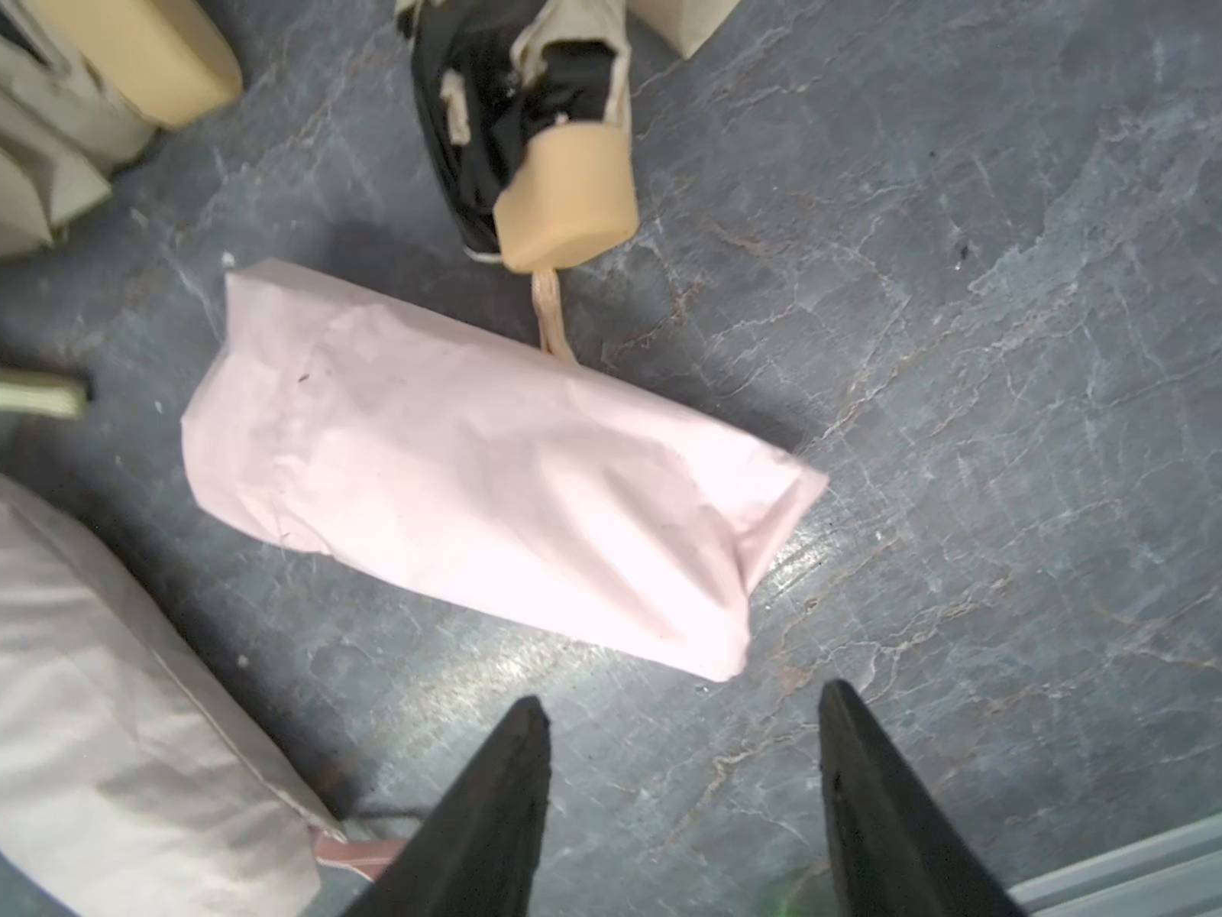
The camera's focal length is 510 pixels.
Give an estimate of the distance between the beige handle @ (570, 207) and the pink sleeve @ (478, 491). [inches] Estimated: 3.4 inches.
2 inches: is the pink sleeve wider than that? yes
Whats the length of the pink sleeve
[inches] Probably 7.3 inches.
